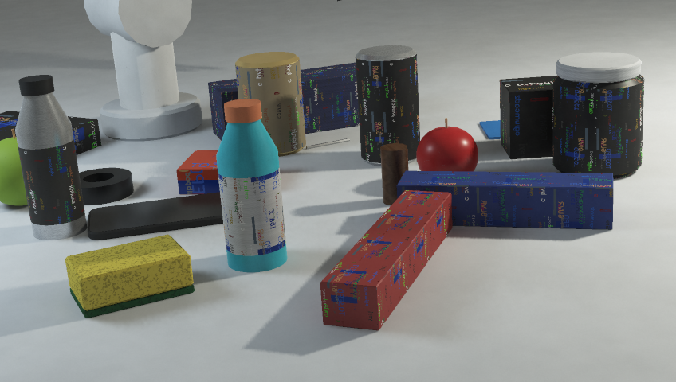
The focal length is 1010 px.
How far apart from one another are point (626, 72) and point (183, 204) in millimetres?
450

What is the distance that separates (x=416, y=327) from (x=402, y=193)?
0.20 metres

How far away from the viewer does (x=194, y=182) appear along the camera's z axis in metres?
1.04

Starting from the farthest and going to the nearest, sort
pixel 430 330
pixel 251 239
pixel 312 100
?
pixel 312 100 → pixel 251 239 → pixel 430 330

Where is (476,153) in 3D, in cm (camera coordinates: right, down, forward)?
(13.8, -3.8, 100.9)

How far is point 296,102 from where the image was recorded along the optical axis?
3.783ft

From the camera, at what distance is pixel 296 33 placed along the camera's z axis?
197.1cm

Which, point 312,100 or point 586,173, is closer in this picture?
point 586,173

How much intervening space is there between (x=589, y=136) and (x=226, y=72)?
79.8 cm

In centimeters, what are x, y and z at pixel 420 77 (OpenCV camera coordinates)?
(12.4, -17.0, 151.4)

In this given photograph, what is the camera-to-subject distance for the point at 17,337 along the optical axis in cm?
75.2

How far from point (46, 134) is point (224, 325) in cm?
28.8

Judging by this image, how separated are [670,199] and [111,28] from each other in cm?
69.8

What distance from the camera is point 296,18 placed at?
214.4 centimetres

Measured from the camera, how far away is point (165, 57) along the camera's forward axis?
1274 mm

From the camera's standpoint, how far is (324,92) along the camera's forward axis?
124.2 centimetres

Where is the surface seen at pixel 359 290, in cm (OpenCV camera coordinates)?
(1.5, 7.1, 71.8)

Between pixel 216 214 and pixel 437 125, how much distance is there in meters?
0.39

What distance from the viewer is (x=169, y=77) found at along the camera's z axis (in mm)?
1285

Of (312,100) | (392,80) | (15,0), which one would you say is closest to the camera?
(392,80)

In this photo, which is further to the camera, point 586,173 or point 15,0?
point 15,0

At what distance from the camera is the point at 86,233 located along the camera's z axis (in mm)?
958

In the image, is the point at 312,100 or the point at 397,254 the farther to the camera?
the point at 312,100
